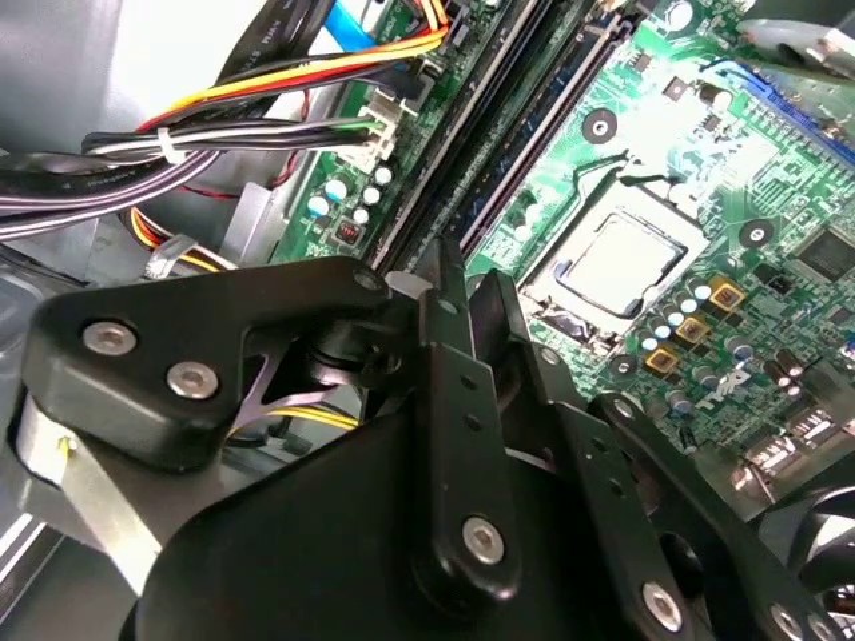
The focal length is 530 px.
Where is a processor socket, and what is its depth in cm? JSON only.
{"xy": [628, 246], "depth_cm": 20.0}
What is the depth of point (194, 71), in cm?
19.7
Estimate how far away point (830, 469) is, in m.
0.19
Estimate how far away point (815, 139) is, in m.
0.17
